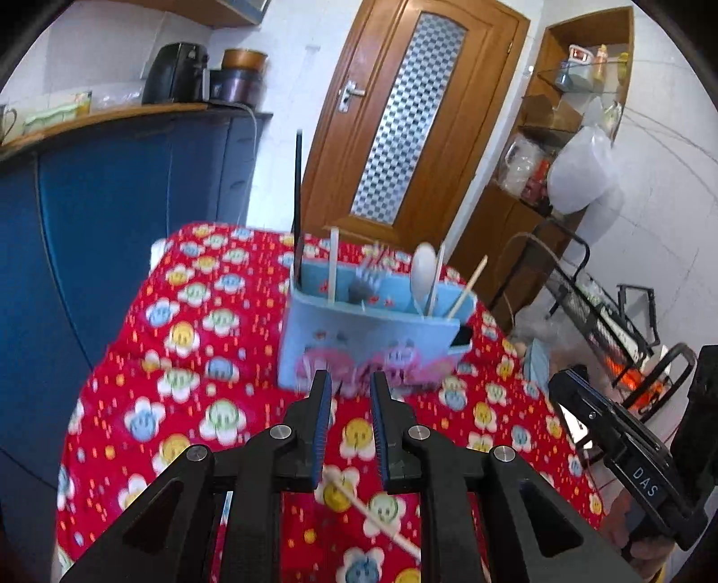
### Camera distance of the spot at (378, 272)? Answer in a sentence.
The distance between the lens and the spot at (378, 272) is 26.0 centimeters.

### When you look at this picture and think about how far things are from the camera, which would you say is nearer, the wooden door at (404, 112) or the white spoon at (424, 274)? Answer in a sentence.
Between the wooden door at (404, 112) and the white spoon at (424, 274), the one closer to the camera is the white spoon.

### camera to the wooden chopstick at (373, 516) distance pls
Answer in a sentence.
Measured from the camera, the wooden chopstick at (373, 516) is 17.4 centimeters away.

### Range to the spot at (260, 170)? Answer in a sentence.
The distance between the lens and the spot at (260, 170) is 134.8 centimeters.

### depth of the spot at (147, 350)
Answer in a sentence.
The spot at (147, 350) appears at a camera distance of 22.7 centimeters.

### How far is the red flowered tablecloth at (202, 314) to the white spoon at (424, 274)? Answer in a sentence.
The actual distance between the red flowered tablecloth at (202, 314) and the white spoon at (424, 274) is close to 24.4 centimeters.

